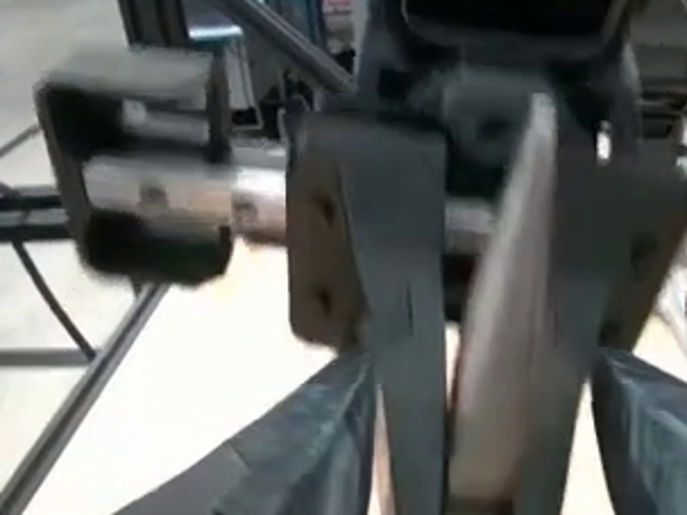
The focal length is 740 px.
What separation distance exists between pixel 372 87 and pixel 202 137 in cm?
3.9

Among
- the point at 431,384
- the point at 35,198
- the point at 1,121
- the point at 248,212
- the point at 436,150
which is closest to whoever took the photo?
the point at 431,384

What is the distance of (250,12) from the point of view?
535 millimetres

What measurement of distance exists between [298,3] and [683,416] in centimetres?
248.5

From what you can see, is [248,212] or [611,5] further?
[248,212]

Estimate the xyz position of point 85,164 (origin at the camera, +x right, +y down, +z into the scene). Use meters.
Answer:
(-0.056, -0.020, 0.165)

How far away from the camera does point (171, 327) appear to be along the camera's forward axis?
0.511 meters

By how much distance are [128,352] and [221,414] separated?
0.322 feet

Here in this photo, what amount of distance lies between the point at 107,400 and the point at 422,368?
37.5cm

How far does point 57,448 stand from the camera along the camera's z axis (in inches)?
16.57

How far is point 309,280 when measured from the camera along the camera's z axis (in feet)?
0.512

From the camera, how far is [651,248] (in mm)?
135

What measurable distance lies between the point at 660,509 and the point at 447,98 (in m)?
0.096

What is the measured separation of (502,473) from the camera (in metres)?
0.102

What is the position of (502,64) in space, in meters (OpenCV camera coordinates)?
(0.035, -0.042, 0.157)

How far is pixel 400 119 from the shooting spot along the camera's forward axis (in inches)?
5.97

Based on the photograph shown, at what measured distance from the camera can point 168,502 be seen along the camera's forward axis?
6.3cm

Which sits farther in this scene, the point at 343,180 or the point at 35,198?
the point at 35,198

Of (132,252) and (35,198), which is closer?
(132,252)

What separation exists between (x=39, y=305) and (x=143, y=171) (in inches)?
87.18

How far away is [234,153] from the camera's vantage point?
0.556 ft

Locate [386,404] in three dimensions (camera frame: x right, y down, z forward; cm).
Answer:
(0.7, 2.2, 11.1)

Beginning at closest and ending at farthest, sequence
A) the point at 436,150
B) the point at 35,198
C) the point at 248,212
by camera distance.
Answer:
the point at 436,150 → the point at 248,212 → the point at 35,198
